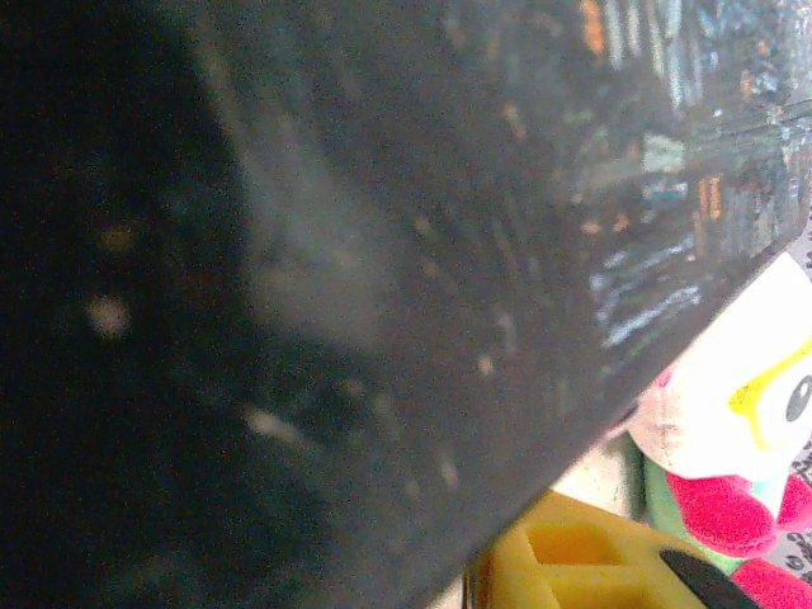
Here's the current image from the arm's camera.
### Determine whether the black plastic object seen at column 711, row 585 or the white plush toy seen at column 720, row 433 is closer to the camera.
In the depth comparison of the black plastic object seen at column 711, row 585 and the white plush toy seen at column 720, row 433, the closer one is the black plastic object.

